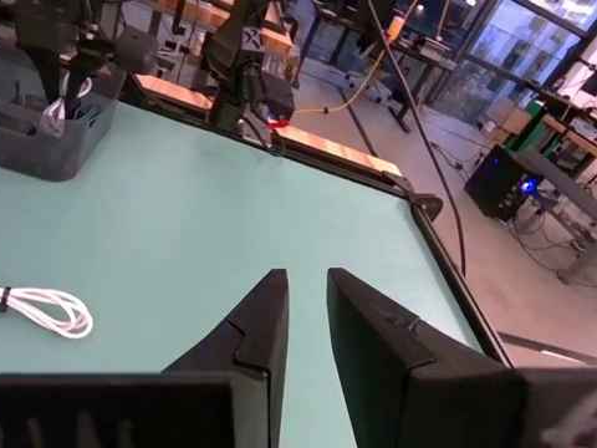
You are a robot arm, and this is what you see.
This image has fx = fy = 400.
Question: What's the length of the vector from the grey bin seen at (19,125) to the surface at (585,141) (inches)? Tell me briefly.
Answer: About 142.2 inches apart.

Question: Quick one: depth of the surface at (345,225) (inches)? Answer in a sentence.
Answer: It's roughly 23.4 inches from the lens.

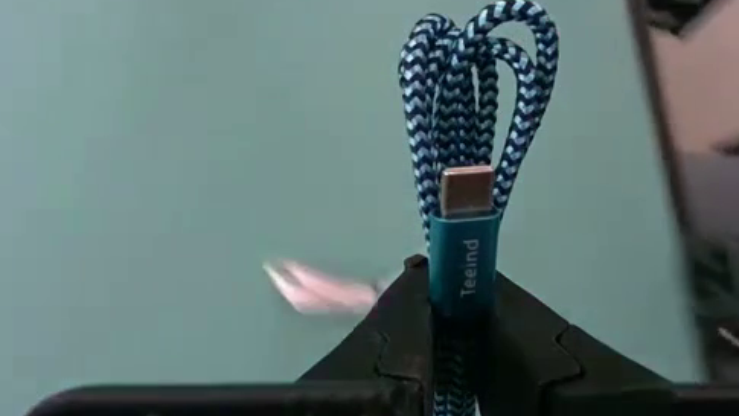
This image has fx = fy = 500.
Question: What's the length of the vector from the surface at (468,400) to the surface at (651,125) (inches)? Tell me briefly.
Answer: About 14.2 inches apart.

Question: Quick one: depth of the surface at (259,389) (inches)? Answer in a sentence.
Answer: It's roughly 1.4 inches from the lens.

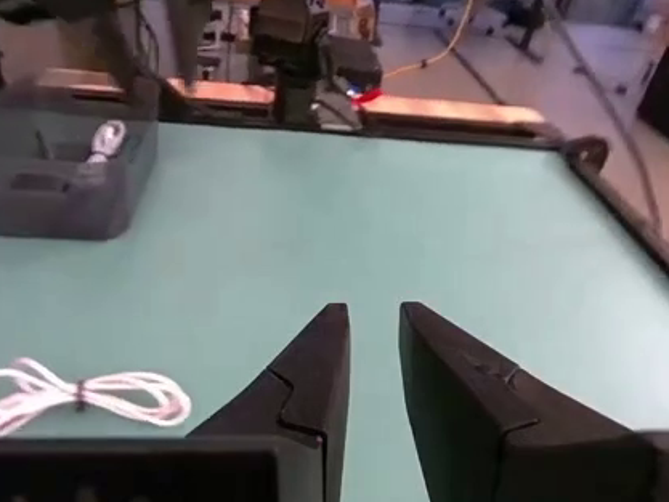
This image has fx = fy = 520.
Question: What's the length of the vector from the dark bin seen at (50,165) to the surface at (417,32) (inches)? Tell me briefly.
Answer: About 168.9 inches apart.

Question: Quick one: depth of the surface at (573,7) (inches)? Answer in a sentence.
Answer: It's roughly 178.3 inches from the lens.

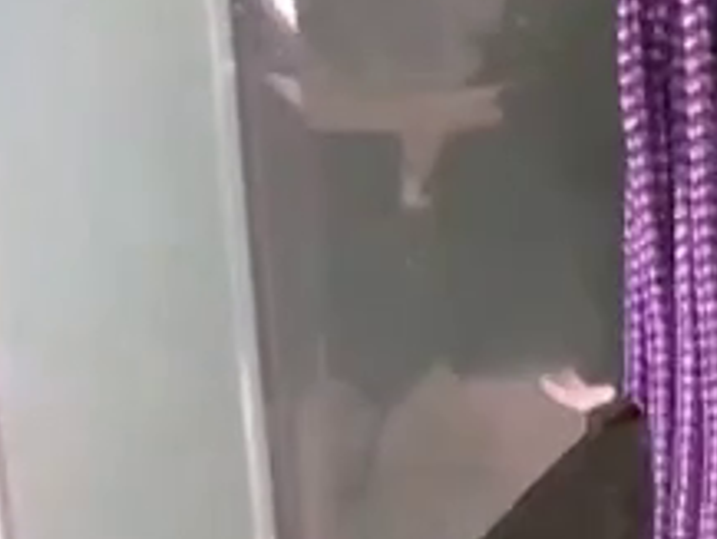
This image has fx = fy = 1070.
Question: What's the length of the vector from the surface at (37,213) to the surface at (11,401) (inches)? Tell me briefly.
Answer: About 1.1 inches apart.

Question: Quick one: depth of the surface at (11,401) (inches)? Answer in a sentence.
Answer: It's roughly 6.3 inches from the lens.

